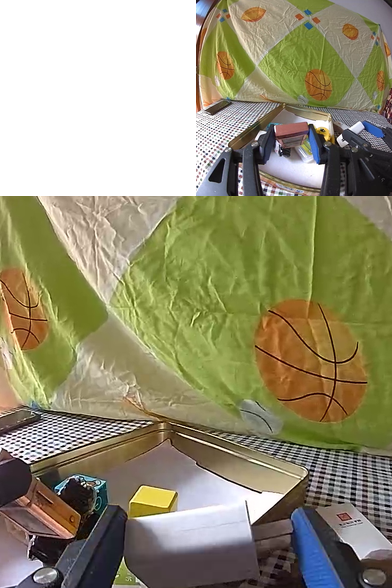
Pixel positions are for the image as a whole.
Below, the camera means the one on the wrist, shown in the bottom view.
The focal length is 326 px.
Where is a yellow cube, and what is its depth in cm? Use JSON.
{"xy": [150, 501], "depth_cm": 21.8}
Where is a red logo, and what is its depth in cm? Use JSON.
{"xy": [344, 517], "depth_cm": 25.6}
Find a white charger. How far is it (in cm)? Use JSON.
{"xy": [194, 547], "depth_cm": 10.4}
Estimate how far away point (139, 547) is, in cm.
10.6
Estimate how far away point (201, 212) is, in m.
0.375
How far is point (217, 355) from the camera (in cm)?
44.0
